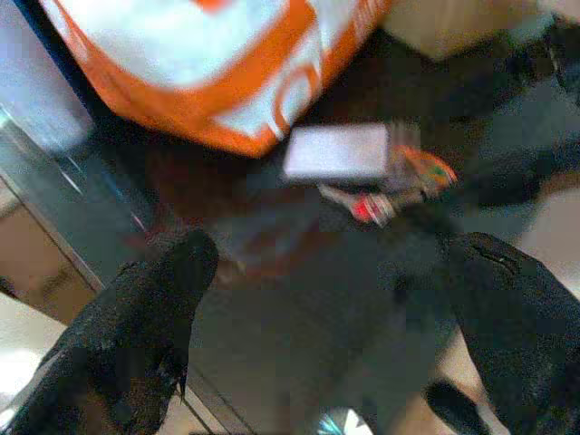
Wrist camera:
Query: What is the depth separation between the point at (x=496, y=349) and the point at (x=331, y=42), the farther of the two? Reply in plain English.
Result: Measured from the camera, the point at (x=331, y=42) sits behind the point at (x=496, y=349) by 23.1 cm.
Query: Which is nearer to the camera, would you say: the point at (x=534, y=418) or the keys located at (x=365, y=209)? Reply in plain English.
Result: In the depth comparison of the point at (x=534, y=418) and the keys located at (x=365, y=209), the closer one is the point at (x=534, y=418).
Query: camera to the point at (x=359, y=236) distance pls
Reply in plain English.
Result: The z-distance from the camera to the point at (x=359, y=236) is 27.5 cm.
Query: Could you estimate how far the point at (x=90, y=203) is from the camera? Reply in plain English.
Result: Looking through the camera, the point at (x=90, y=203) is about 31.8 cm away.
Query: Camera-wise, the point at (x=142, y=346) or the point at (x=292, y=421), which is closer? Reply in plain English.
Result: When the point at (x=142, y=346) and the point at (x=292, y=421) are compared by distance to the camera, the closer is the point at (x=142, y=346).
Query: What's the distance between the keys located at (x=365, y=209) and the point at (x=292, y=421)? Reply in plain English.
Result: The point at (x=292, y=421) lies at a distance from the keys located at (x=365, y=209) of about 15.1 cm.
